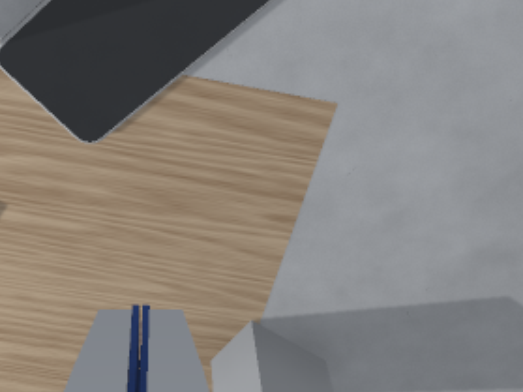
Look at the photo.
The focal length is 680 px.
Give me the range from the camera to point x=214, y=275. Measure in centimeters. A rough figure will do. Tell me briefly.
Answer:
Point x=214, y=275 has a depth from the camera of 43 centimeters.
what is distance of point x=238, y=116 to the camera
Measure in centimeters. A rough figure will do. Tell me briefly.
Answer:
Seen from the camera, point x=238, y=116 lies at a depth of 37 centimeters.
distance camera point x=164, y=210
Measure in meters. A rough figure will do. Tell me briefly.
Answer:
The range from the camera to point x=164, y=210 is 0.40 meters.
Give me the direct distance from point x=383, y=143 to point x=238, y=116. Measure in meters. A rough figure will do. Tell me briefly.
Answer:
In the real scene, point x=383, y=143 and point x=238, y=116 are separated by 0.08 meters, point to point.
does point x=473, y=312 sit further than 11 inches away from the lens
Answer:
yes
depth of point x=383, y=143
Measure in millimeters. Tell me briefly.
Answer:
The depth of point x=383, y=143 is 395 millimeters.
